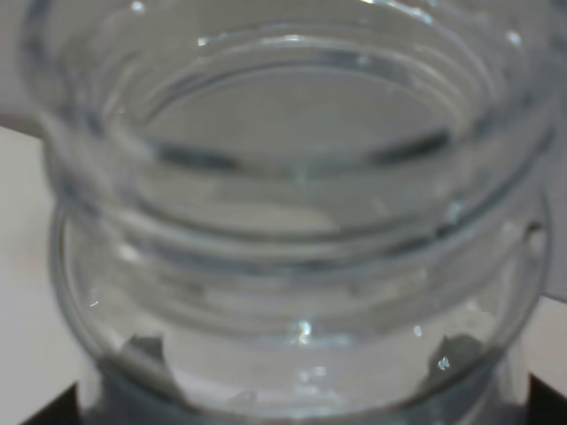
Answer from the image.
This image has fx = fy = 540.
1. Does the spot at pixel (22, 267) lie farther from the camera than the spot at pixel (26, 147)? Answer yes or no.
no
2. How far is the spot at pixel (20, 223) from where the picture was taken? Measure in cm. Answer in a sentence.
The camera sees the spot at pixel (20, 223) at a depth of 33.2cm.
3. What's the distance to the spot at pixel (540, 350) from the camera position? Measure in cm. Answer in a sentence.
In camera coordinates, the spot at pixel (540, 350) has a depth of 27.1cm.
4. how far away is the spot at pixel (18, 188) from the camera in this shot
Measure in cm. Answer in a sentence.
The distance between the lens and the spot at pixel (18, 188) is 35.3cm.
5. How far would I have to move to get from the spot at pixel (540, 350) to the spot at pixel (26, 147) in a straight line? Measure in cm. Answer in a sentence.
A straight line from the spot at pixel (540, 350) to the spot at pixel (26, 147) would be 34.6cm long.
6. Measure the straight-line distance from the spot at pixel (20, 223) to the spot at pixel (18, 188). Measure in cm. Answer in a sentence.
As the crow flies, the spot at pixel (20, 223) to the spot at pixel (18, 188) is 3.3cm.
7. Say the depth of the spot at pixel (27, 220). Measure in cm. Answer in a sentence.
Relative to the camera, the spot at pixel (27, 220) sits at a depth of 33.4cm.
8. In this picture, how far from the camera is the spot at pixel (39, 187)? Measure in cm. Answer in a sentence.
The spot at pixel (39, 187) sits 35.4cm from the camera.
